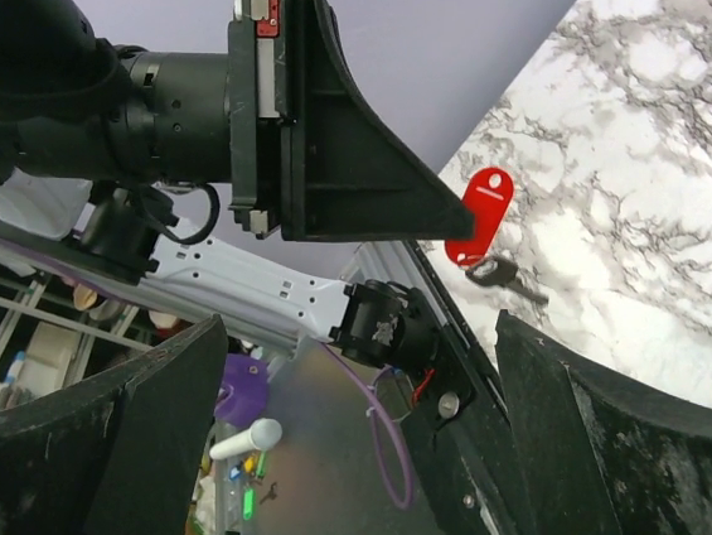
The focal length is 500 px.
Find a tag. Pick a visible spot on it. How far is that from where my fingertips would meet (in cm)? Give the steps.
Where the fingertips would meet: at (359, 327), depth ≈ 14.9 cm
Tag: at (490, 189), depth ≈ 22.8 cm
Forward = object depth - fingertip depth = 22.8 - 14.9 = 7.9 cm
Right of the fingertips ≈ 5.7 cm
Down from the fingertips ≈ -5.3 cm
Straight-line distance = √(forward² + right² + down²) = √(7.9² + 5.7² + (-5.3)²) = 11.1 cm
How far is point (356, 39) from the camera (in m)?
0.670
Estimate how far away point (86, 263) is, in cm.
43.7
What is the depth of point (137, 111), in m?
0.199
